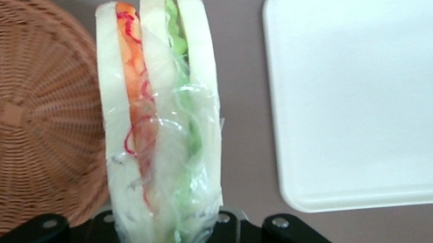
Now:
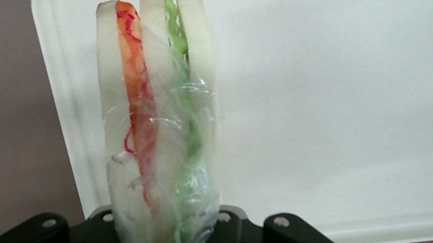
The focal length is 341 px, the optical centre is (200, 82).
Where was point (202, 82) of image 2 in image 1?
moved
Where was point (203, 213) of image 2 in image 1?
moved
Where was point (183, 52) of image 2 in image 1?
moved
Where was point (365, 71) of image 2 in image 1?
out of view
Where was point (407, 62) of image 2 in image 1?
out of view
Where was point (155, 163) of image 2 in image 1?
moved
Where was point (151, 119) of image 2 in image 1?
moved
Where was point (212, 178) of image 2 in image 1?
moved
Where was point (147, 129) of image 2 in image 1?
moved
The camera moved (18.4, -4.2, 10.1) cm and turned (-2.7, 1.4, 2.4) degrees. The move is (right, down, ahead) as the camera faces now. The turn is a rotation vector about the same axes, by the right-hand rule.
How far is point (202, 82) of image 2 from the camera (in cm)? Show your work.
Same point in image 1: it moved, so can't triangulate
Depth ~ 11.5 cm
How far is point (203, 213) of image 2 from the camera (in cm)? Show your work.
Same point in image 1: it moved, so can't triangulate
Depth ~ 10.5 cm
